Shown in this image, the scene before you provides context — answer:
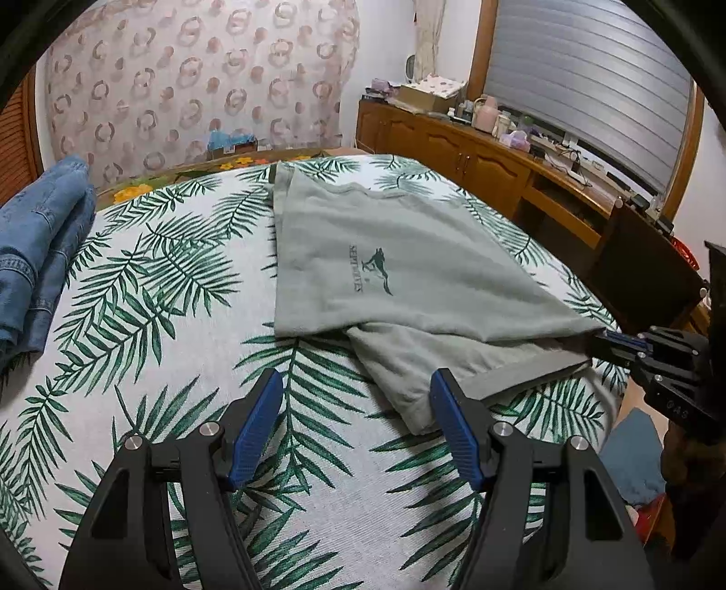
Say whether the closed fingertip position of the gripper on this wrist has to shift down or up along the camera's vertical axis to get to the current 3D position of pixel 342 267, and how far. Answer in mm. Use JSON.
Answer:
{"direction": "up", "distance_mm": 61}

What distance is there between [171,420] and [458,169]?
1.583m

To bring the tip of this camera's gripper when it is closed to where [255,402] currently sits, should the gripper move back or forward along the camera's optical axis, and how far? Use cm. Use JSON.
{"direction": "back", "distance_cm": 4.2}

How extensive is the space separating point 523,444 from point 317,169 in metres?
0.375

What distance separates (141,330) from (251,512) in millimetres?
132

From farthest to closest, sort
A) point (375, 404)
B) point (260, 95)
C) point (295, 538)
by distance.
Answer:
point (260, 95) → point (375, 404) → point (295, 538)

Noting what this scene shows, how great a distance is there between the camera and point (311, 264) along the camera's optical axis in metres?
0.191

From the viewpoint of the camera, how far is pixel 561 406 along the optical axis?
0.141 meters

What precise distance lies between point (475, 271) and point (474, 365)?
0.081 meters

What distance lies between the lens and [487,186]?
121.3cm

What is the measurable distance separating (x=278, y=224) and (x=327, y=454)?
175 mm

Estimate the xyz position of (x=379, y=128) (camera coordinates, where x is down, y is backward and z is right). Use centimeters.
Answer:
(-124.6, -169.4, 16.7)

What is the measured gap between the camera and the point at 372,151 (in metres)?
1.846

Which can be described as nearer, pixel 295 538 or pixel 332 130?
pixel 295 538

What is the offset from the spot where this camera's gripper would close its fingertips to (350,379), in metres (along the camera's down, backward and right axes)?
(0.004, -0.015, -0.002)

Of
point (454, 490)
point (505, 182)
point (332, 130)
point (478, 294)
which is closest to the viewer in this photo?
point (454, 490)

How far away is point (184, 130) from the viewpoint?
1.308 m

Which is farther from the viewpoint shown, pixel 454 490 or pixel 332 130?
pixel 332 130

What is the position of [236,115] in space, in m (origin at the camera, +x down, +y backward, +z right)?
(-1.261, -1.432, -0.790)

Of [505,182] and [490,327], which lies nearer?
[490,327]

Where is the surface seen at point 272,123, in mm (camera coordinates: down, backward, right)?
(-1252, -1580, -572)

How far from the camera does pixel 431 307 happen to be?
175mm

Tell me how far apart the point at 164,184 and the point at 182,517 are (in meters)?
1.188

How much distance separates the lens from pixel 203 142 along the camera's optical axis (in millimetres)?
1445

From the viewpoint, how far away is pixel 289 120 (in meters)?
1.615

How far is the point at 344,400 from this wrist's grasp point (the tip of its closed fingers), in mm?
15

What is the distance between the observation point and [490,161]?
3.746 feet
